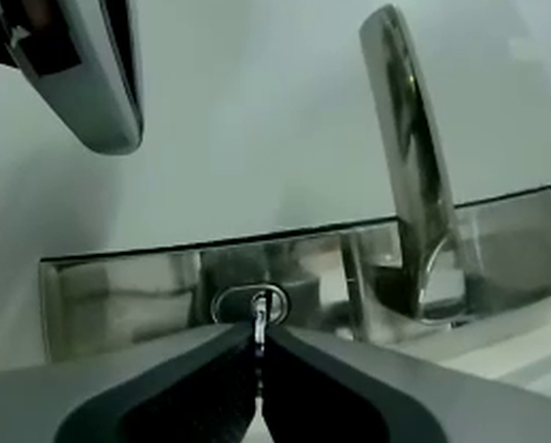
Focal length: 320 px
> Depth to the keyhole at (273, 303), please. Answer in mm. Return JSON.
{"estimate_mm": 161}
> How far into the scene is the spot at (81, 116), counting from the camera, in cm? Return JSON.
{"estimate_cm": 11}
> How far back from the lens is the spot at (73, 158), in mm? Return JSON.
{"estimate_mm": 182}
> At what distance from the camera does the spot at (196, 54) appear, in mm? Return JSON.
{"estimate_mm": 188}
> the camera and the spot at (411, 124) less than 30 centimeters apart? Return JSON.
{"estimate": true}
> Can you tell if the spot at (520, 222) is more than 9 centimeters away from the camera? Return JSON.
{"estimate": true}
